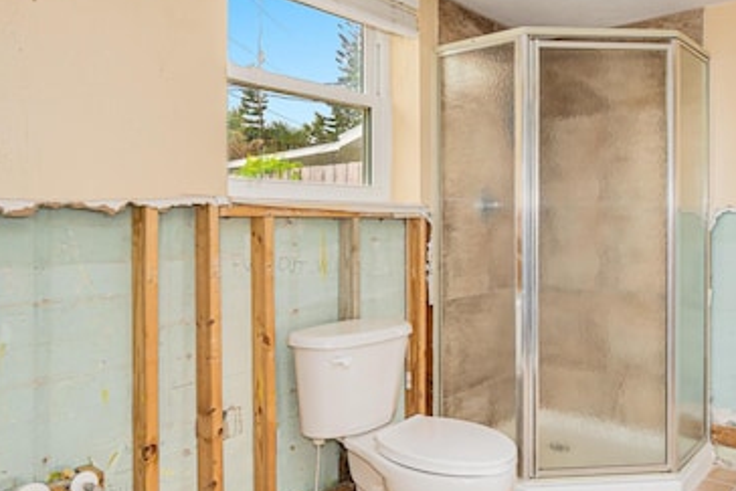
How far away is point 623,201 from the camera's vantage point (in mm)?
2415

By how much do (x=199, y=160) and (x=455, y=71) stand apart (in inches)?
48.9

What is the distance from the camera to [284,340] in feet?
7.18

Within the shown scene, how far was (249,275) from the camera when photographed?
2.07 m

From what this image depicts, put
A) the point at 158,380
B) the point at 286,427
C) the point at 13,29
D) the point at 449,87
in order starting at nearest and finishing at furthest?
the point at 13,29 < the point at 158,380 < the point at 286,427 < the point at 449,87

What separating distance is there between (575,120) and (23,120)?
74.6 inches

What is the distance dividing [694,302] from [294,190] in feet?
5.86

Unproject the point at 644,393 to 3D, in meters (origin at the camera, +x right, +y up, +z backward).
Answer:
(1.16, -0.62, -2.41)

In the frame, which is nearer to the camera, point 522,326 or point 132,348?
point 132,348

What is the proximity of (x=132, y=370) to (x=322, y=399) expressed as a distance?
0.59m

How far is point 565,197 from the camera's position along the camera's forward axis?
2.42 m

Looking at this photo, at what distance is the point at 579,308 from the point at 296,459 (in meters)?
1.27

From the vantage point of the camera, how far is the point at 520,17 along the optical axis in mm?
2888

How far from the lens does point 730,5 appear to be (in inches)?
101

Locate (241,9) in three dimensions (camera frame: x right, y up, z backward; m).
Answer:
(-0.43, 0.82, -2.14)

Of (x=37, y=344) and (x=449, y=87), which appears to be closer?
(x=37, y=344)

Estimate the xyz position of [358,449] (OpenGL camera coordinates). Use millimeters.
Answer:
(-20, -681, -2034)

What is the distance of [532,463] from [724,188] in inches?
59.9

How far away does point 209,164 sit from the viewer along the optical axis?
1931 millimetres

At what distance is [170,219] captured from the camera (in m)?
1.90

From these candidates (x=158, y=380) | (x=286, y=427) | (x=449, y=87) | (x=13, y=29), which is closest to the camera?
(x=13, y=29)

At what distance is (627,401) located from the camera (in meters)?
2.43

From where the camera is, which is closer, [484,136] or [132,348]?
[132,348]
